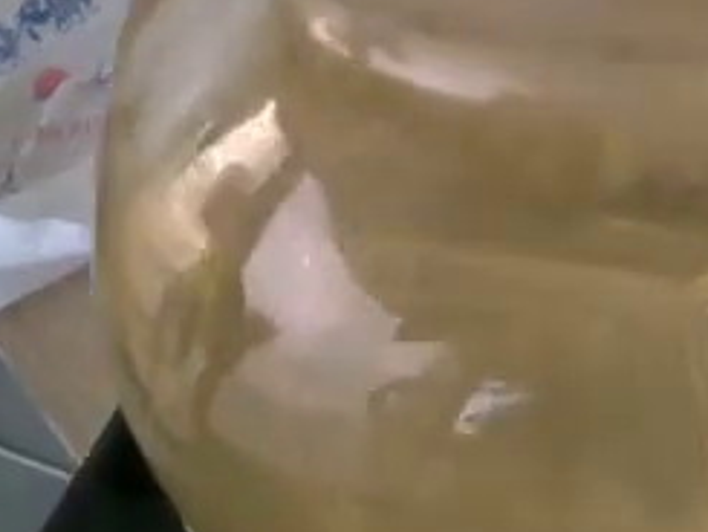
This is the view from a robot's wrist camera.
1. The surface at x=67, y=336 to the surface at x=13, y=429, how far? (in inches) Round it.
34 inches
2. What is the distance between the camera and the surface at x=39, y=333? (in inches) Round it.
22 inches
3. Quick one: depth of the surface at x=67, y=336? (in inches) Round it.
22 inches
4. Does the surface at x=53, y=229 lie farther from the camera than the surface at x=33, y=41? Reply YES or NO.
NO
